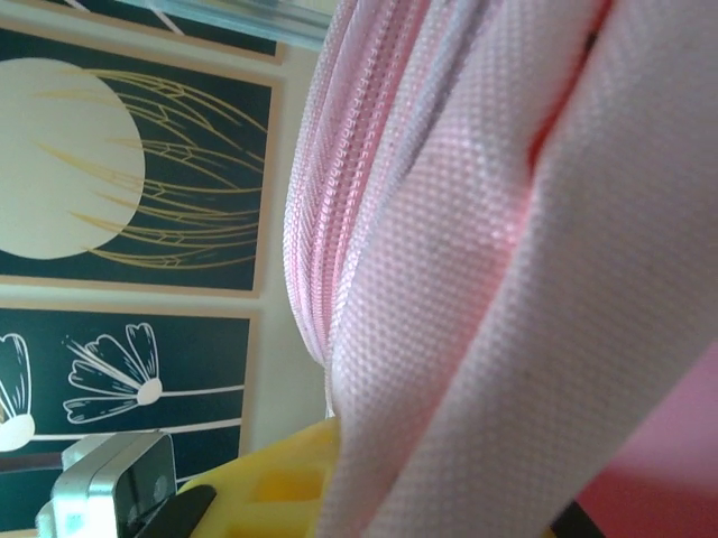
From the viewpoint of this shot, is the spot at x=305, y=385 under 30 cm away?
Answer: no
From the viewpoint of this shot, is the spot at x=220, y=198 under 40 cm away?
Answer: no
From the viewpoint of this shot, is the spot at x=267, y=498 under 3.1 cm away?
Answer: no
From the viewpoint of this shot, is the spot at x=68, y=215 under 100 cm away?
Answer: yes
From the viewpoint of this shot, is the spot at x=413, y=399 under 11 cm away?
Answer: yes
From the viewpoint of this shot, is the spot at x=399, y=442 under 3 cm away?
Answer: no
